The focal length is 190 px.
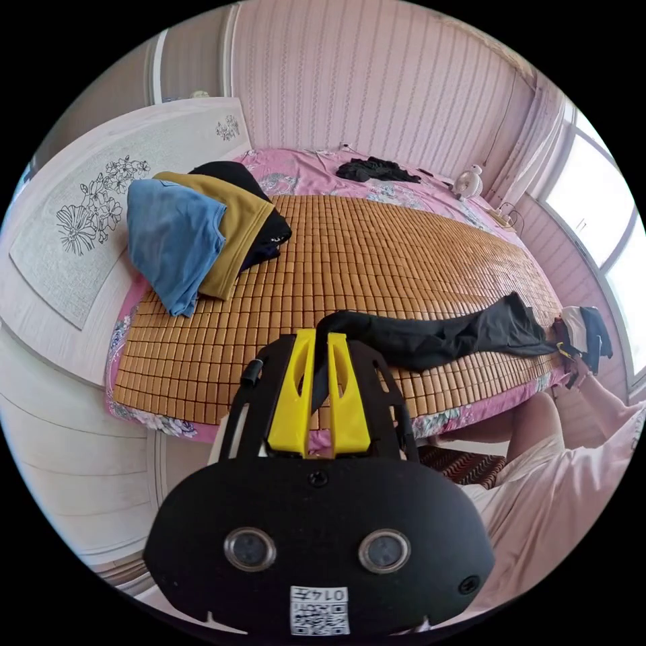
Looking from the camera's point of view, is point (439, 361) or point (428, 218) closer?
point (439, 361)

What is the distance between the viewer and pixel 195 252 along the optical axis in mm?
356

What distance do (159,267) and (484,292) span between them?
114.1 cm

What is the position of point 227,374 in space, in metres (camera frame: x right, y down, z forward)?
(-0.223, 0.103, 0.394)

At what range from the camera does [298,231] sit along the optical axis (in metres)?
0.646

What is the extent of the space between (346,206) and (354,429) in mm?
936

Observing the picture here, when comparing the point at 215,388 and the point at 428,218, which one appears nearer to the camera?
the point at 215,388

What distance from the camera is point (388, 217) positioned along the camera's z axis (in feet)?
2.511

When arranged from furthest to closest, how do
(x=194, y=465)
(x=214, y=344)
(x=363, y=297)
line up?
(x=194, y=465) → (x=363, y=297) → (x=214, y=344)

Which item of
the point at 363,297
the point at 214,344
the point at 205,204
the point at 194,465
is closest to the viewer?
the point at 205,204

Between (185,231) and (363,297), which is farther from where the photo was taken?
(363,297)

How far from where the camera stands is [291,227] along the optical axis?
2.148 ft

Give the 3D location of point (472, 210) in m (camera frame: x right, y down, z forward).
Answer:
(1.188, -0.953, 1.069)

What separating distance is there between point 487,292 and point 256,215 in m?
0.897

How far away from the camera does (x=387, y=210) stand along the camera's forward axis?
0.800 m

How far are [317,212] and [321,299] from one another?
0.472 metres

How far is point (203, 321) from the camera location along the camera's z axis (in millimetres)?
447

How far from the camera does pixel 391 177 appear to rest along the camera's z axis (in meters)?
1.068

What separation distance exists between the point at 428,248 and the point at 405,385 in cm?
60.1

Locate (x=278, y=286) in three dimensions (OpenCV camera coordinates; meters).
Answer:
(-0.131, -0.119, 0.517)

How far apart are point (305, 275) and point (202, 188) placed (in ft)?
1.249

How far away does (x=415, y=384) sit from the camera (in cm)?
41.2

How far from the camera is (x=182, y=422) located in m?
0.336
